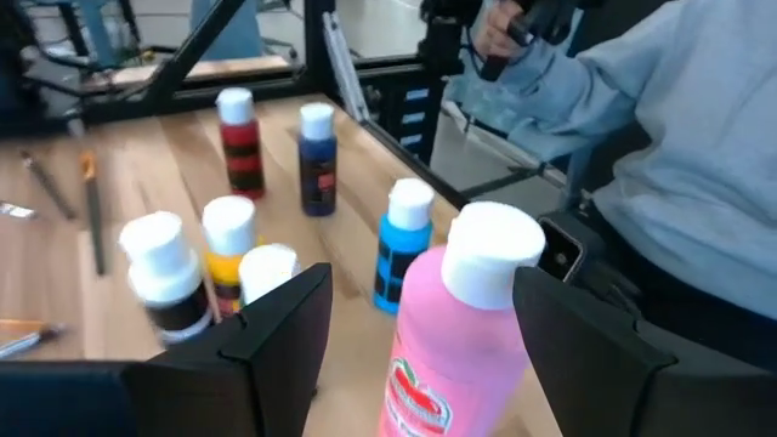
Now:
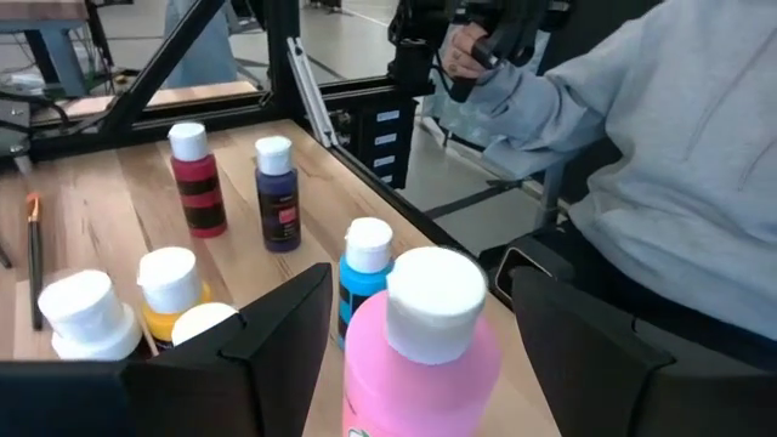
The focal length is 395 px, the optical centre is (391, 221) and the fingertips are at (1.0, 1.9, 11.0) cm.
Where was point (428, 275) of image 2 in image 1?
[488, 227]
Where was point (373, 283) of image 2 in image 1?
[414, 242]
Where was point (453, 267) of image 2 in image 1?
[512, 221]
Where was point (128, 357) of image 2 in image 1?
[189, 297]
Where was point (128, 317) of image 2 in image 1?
[192, 258]
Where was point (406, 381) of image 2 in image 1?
[456, 321]
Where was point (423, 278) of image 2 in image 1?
[483, 229]
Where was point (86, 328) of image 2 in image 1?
[161, 263]
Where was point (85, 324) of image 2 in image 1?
[160, 259]
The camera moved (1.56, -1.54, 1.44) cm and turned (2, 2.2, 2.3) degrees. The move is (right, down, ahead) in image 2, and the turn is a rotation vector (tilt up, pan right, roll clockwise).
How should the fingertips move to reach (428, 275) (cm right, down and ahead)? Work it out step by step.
In image 1: (488, 227)
Lens distortion: small
Without the rotation = (488, 227) rotated by (-2, -2.2, -2.3) degrees = (473, 237)
Disparity in x = 473 - 428 = 45 px
Pixels from centre = 473 - 391 = 82 px
Depth = (focal length · move right - pixels from centre · move ahead) / disparity = (395 · 1.56 - 82 · 1.44) / 45 = (616.2 - 118.08) / 45 = 498.12 / 45 = 11.1 cm
Right of the camera = (x - centre x) · depth / focal length = (428 - 391) · 11.1 / 395 = 1.0 cm
Down from the camera = (y - centre y) · depth / focal length = (275 - 221) · 11.1 / 395 = 1.5 cm
Offset = (right, down, depth) - fingertips = (1.0, 1.5, 11.1) - (1.0, 1.9, 11.0) = (0.0, -0.4, 0.1) cm
Between the fingers? yes
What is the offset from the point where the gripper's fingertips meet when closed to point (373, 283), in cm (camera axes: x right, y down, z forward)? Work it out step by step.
In image 1: (414, 242)
Lens distortion: small
Without the rotation = (414, 242) rotated by (-2, -2.2, -2.3) degrees = (400, 255)
Disparity in y = 255 - 283 = -28 px
Pixels from centre = 255 - 221 = 34 px
Depth = (focal length · move down - pixels from centre · move ahead) / disparity = (395 · (-1.54) - 34 · 1.44) / (-28) = (-608.3 - 48.96) / (-28) = -657.26 / (-28) = 23.5 cm
Right of the camera = (x - centre x) · depth / focal length = (373 - 391) · 23.5 / 395 = -1.1 cm
Down from the camera = (y - centre y) · depth / focal length = (283 - 221) · 23.5 / 395 = 3.7 cm
Offset = (right, down, depth) - fingertips = (-1.1, 3.7, 23.5) - (1.0, 1.9, 11.0) = (-2.1, 1.8, 12.5) cm
Between the fingers? no
